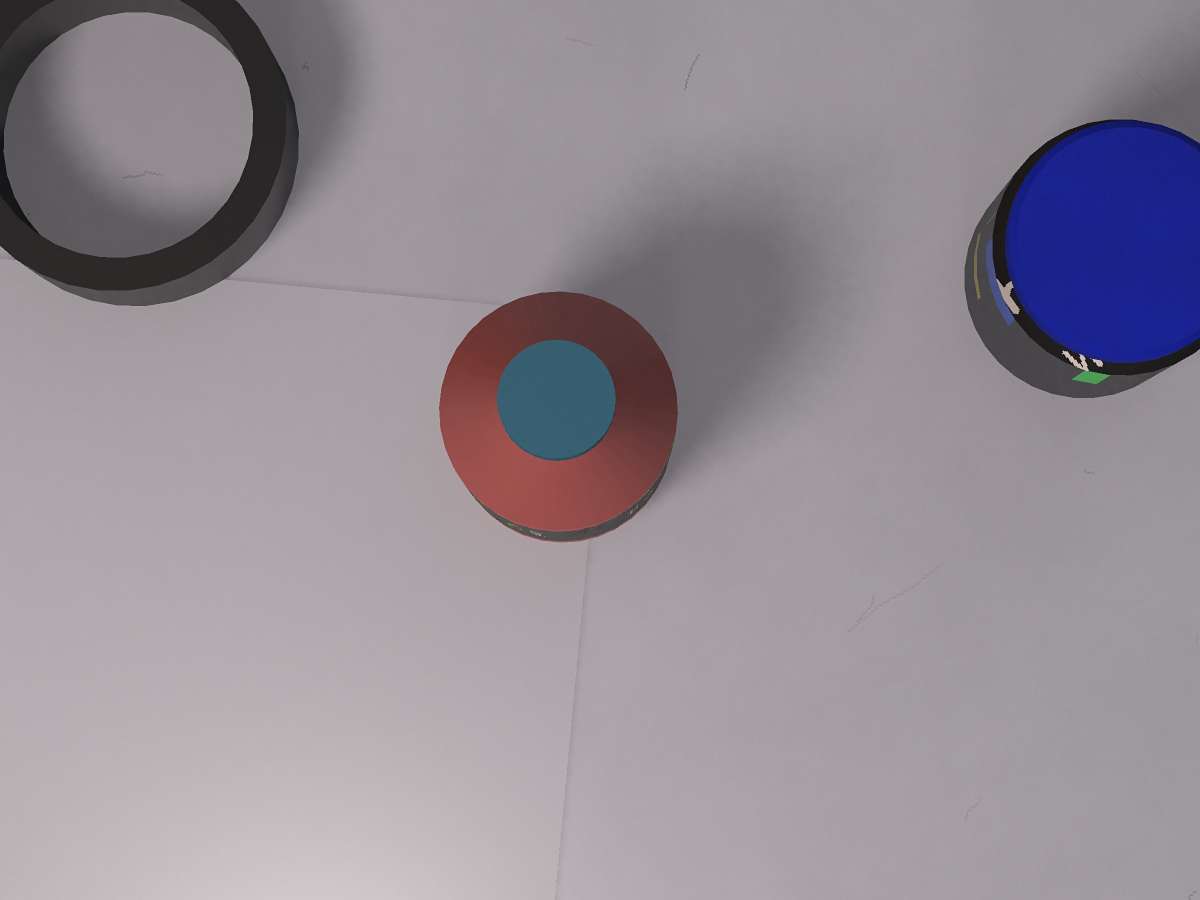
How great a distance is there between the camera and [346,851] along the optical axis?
122.7 centimetres

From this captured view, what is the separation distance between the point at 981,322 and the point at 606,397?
0.164 metres

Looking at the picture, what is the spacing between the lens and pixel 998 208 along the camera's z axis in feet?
3.741

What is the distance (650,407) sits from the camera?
1118mm

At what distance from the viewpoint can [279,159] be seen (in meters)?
1.189

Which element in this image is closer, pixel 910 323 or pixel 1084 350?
pixel 1084 350

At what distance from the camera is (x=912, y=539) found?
123.2 centimetres

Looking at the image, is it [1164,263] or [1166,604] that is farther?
[1166,604]

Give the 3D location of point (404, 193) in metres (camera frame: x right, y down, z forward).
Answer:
(-0.056, -0.074, 1.238)

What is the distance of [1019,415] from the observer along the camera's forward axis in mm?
1234

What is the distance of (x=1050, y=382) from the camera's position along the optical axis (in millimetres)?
1200

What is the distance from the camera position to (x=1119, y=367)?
1.136 metres

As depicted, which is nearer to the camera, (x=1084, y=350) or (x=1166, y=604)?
(x=1084, y=350)

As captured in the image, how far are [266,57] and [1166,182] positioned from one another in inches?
9.97

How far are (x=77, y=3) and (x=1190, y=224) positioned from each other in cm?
32.1

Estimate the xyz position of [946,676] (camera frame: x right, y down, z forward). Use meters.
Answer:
(0.099, 0.065, 1.230)

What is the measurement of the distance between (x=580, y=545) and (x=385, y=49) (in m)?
0.154
